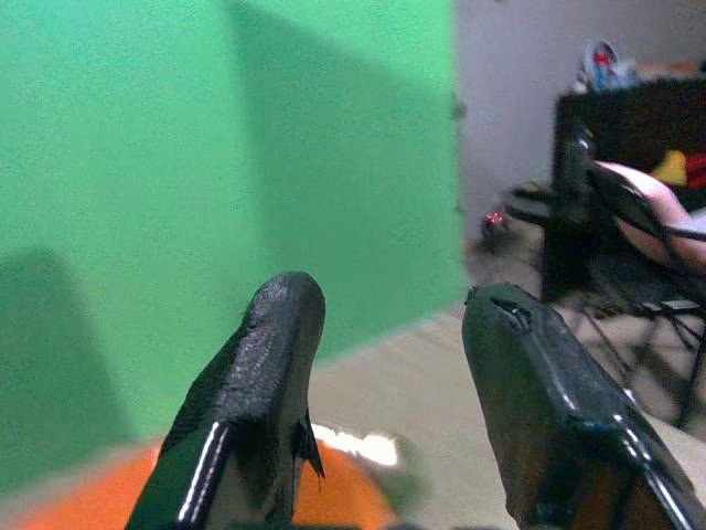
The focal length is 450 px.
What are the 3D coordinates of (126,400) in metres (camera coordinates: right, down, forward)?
(-0.200, 0.116, 0.388)

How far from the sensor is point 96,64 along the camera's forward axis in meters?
0.317

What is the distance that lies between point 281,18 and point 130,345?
0.301 m

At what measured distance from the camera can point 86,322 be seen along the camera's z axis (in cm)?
35.8

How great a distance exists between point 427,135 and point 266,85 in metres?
0.180

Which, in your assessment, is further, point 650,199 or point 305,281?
point 650,199

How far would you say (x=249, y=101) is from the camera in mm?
378

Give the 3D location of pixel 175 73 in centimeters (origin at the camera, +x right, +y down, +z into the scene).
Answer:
(-14.0, -14.7, 34.5)

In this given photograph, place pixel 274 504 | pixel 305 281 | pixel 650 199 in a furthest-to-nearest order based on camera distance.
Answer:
pixel 650 199 → pixel 305 281 → pixel 274 504

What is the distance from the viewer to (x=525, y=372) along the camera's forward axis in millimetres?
70

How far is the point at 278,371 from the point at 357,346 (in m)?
0.444

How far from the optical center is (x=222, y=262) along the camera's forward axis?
0.402m

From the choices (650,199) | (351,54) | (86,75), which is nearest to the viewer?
(86,75)

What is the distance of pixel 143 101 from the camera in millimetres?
339

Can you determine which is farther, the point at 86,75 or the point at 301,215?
the point at 301,215

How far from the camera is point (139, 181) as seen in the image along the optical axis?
13.84 inches

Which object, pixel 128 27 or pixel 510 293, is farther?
pixel 128 27

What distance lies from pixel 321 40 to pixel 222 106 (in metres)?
0.108

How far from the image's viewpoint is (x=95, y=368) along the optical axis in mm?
370

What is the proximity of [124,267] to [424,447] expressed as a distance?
0.279 meters

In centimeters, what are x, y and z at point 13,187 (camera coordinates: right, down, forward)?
(-23.9, -5.5, 31.2)

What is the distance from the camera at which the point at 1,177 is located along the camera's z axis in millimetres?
307

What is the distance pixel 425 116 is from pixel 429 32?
0.080 metres
